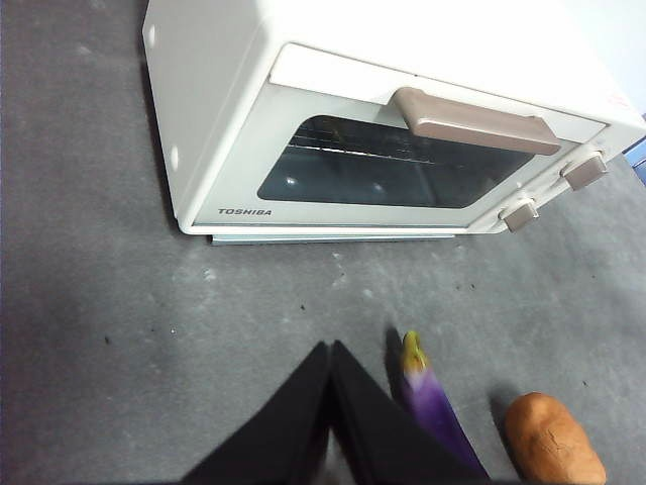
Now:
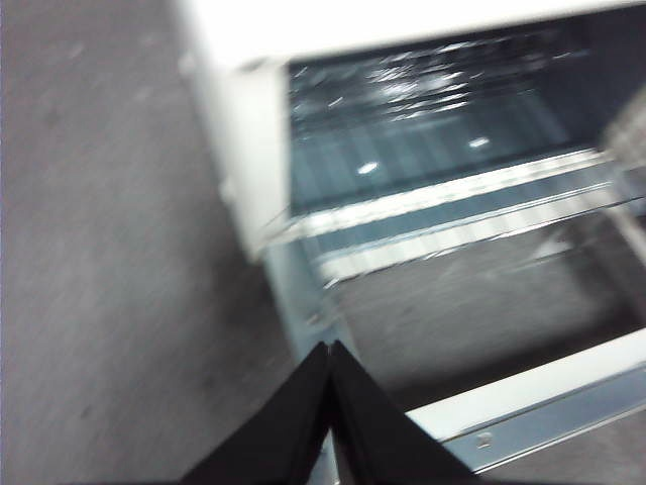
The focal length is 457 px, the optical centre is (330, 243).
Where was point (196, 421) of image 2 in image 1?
[89, 372]
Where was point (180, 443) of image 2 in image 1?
[68, 390]
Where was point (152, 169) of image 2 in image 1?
[80, 122]
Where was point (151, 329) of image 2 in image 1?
[54, 275]
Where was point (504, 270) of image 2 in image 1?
[379, 293]
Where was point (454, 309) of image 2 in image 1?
[339, 316]
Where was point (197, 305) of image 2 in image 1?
[107, 262]
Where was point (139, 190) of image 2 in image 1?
[63, 138]
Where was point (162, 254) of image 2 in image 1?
[77, 205]
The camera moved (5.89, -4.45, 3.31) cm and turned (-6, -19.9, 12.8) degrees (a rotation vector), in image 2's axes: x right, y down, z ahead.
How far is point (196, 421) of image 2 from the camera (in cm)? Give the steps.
In image 1: (89, 372)
Lens distortion: small
With the camera's turn undone = (89, 372) rotated by (6, 19.9, -12.8) degrees = (293, 339)
Shift in x = 293 - 196 = 97 px
Pixels from centre = 293 - 330 = -37 px
Depth = (focal length * move right - pixels from centre * move ahead) / shift = (457 * 5.89 - (-37) * 3.31) / 97 = (2691.73 - (-122.47)) / 97 = 2814.2 / 97 = 29.0 cm
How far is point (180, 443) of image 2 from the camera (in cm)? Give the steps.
In image 1: (68, 390)
Lens distortion: small
With the camera's turn undone = (68, 390) rotated by (6, 19.9, -12.8) degrees = (281, 356)
Shift in x = 281 - 180 = 101 px
Pixels from centre = 281 - 330 = -49 px
Depth = (focal length * move right - pixels from centre * move ahead) / shift = (457 * 5.89 - (-49) * 3.31) / 101 = (2691.73 - (-162.19)) / 101 = 2853.92 / 101 = 28.3 cm
